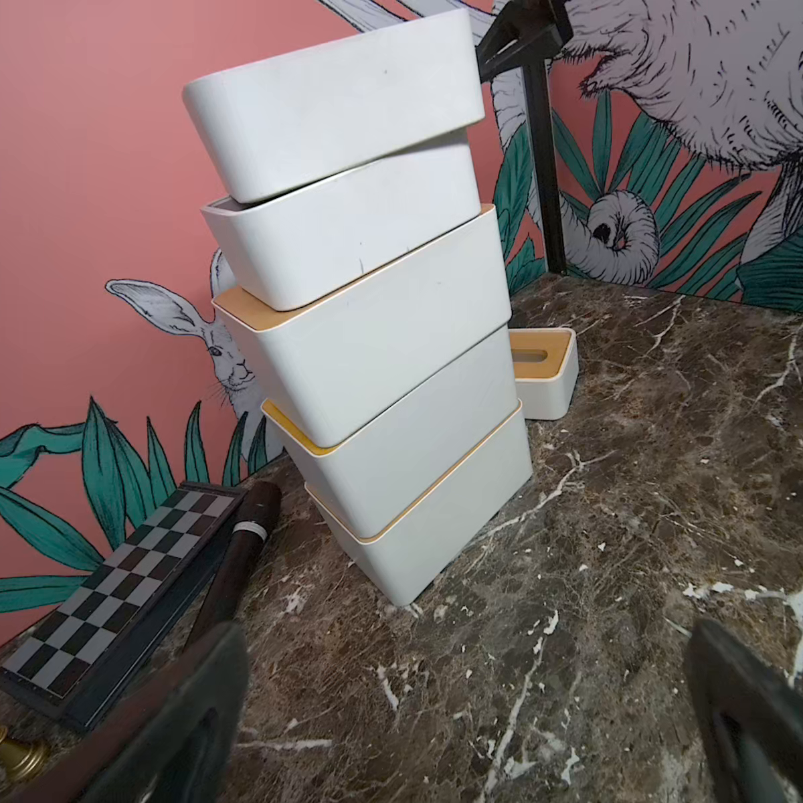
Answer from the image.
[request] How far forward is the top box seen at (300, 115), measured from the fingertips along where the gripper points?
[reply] That'd be 0.226 m.
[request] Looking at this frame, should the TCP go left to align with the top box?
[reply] Yes
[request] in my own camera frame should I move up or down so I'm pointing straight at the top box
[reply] Needs to go up.
